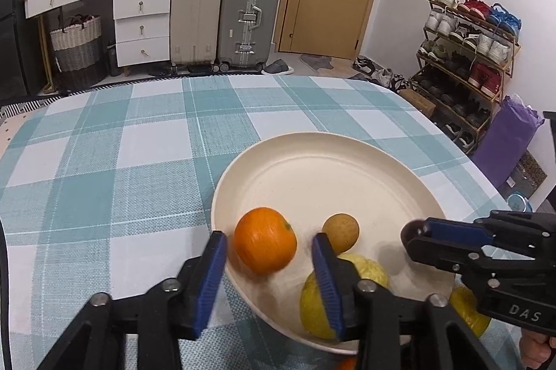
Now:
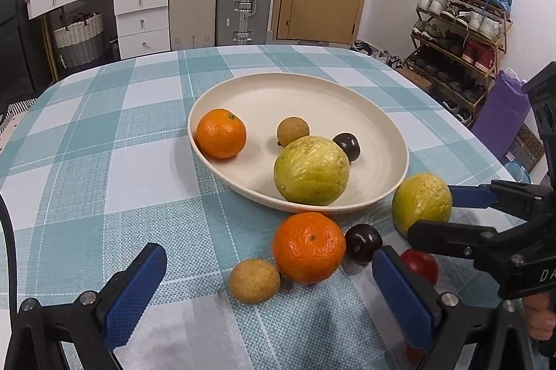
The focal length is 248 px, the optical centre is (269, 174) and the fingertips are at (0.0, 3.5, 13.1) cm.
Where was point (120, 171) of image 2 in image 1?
[122, 272]
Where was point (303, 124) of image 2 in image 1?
[355, 228]
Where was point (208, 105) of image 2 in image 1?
[235, 181]
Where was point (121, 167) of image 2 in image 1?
[124, 268]
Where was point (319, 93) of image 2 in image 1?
[359, 160]
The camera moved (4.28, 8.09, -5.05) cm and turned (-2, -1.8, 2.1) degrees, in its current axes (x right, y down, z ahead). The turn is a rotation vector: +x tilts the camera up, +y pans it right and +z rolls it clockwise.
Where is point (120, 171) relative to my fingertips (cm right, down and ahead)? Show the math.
Same point in image 1: (122, 272)
Lens distortion: too large to triangulate
Estimated depth ≈ 21.2 cm
Right of the camera ≈ -14.6 cm
Down from the camera ≈ -0.2 cm
From the fingertips = (right, down, depth) - fingertips = (-14.6, -0.2, 21.2) - (0.0, 3.5, 13.1) = (-14.6, -3.7, 8.1) cm
Is that point where the fingertips would close? no
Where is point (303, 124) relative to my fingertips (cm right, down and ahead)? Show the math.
Same point in image 1: (355, 228)
Lens distortion: small
Without the rotation = (355, 228) rotated by (2, 1.8, -2.1) degrees = (365, 216)
Shift in y = 216 - 124 = 92 px
Pixels from centre = 216 - 174 = 42 px
Depth = (focal length · move down - pixels from centre · move ahead) / shift = (248 · 8.09 - 42 · (-5.05)) / 92 = (2006.32 - (-212.1)) / 92 = 2218.42 / 92 = 24.1 cm
Right of the camera = (x - centre x) · depth / focal length = (303 - 269) · 24.1 / 248 = 3.3 cm
Down from the camera = (y - centre y) · depth / focal length = (124 - 174) · 24.1 / 248 = -4.9 cm
From the fingertips = (right, down, depth) - fingertips = (3.3, -4.9, 24.1) - (0.0, 3.5, 13.1) = (3.3, -8.4, 11.0) cm
Is that point where the fingertips would close? no
